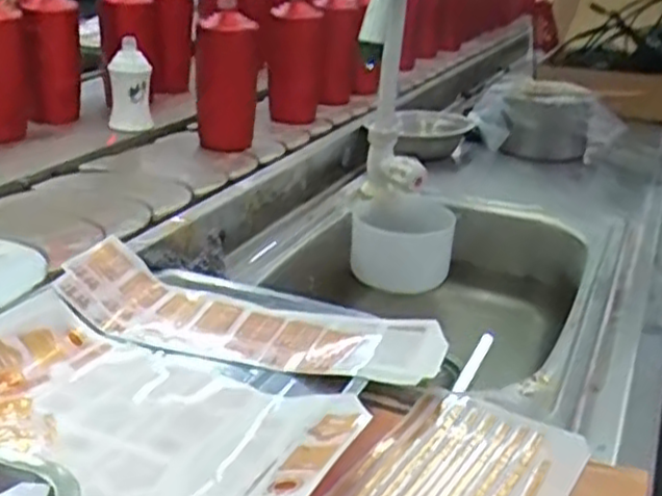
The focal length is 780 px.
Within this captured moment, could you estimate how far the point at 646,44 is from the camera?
1308 mm

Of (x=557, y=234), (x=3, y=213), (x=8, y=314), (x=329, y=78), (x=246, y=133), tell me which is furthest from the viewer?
(x=329, y=78)

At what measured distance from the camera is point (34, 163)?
0.933 m

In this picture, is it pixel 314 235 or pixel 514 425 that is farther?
pixel 314 235

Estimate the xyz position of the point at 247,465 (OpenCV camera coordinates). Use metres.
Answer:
(-0.052, 0.135, 0.487)

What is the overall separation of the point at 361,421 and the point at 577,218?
55.9 cm

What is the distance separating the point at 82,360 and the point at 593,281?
0.497 m

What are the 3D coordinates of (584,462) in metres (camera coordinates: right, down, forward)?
(0.164, 0.139, 0.507)

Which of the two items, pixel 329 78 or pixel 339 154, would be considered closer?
pixel 339 154

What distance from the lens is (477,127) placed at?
1124 millimetres

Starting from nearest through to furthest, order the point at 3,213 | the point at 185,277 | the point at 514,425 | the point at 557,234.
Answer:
the point at 514,425
the point at 185,277
the point at 3,213
the point at 557,234

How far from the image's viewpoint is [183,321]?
67.4 cm

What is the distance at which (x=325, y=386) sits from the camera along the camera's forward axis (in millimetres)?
574

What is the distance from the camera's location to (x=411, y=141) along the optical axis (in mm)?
1090

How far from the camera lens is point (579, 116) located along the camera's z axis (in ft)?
3.727

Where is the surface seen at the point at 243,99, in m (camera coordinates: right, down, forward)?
(-0.112, -0.190, 1.000)

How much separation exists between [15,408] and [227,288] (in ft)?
0.671

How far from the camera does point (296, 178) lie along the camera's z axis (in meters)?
1.002

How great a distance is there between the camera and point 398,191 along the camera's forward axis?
3.142ft

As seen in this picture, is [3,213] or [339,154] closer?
[3,213]

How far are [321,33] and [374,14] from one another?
1.363 feet

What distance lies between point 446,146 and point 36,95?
1.852ft

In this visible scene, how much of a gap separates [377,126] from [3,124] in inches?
19.37
